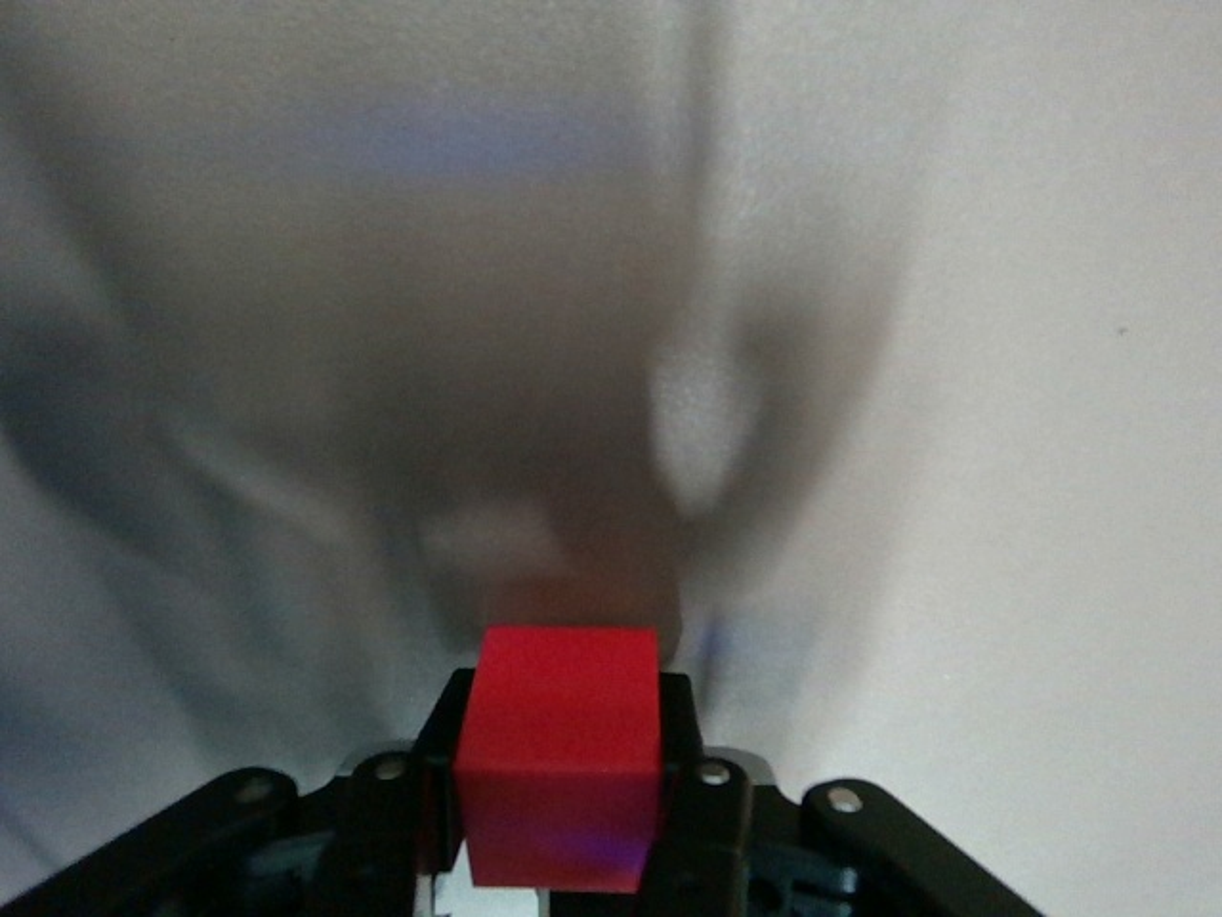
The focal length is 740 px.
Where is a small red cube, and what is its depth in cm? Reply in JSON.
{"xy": [564, 755], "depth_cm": 12.1}
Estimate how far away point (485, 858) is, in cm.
12.7
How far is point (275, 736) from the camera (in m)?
0.167
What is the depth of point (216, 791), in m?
0.109
